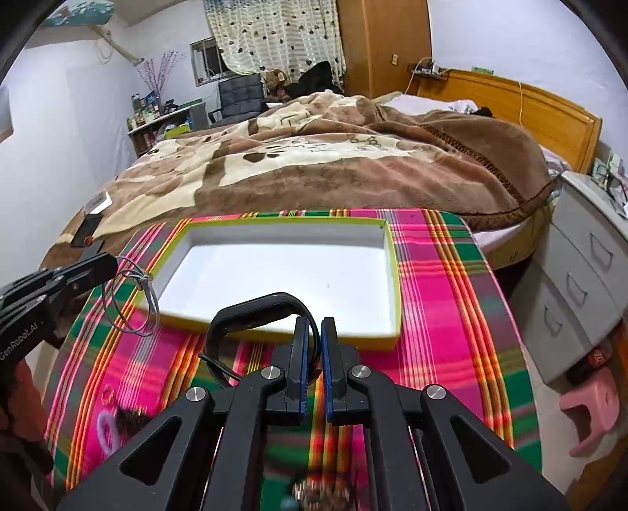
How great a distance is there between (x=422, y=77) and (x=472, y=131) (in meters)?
1.294

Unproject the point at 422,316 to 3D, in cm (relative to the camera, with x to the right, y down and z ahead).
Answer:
(10.8, 5.1, 21.5)

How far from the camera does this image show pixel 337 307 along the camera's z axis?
23.4cm

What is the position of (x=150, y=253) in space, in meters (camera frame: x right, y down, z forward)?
(-0.266, -0.017, 0.335)

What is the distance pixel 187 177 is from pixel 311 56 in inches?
85.43

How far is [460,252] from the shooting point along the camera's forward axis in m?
0.272

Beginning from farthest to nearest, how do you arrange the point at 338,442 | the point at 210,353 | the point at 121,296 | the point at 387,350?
the point at 121,296, the point at 387,350, the point at 338,442, the point at 210,353

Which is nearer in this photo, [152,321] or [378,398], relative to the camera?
[378,398]

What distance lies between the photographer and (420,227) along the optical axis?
1.031 ft

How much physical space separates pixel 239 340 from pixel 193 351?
0.168 ft

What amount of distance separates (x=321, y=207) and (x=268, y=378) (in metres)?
0.435

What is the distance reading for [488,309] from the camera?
8.13 inches

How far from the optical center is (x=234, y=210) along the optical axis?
1.713 ft

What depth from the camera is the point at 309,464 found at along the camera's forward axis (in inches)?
5.19

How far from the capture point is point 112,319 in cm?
24.0

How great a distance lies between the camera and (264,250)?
0.305 meters

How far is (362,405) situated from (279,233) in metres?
0.265

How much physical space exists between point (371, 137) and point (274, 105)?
156.5 cm

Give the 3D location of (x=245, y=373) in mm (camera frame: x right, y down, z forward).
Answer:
(-59, 96, 191)

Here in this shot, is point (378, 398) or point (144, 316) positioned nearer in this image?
point (378, 398)

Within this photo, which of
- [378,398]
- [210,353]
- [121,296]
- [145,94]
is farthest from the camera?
[145,94]

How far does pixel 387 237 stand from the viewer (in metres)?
0.263

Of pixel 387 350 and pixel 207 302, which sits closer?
pixel 387 350
